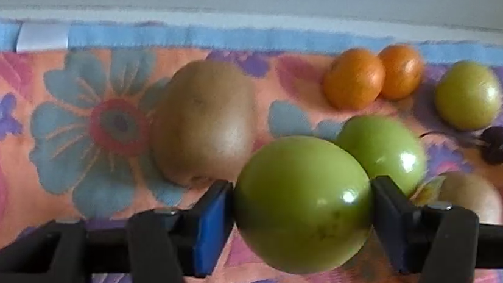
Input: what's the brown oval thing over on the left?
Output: it looks like a kiwi fruit.
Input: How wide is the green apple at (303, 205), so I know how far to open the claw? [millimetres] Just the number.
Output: 43
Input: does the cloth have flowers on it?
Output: yes, it's a floral print
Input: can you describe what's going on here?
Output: a gripper is holding a round green fruit between its two dark fingers. more pieces of fruit in brown, orange and green are spread out behind it on a colorful cloth.
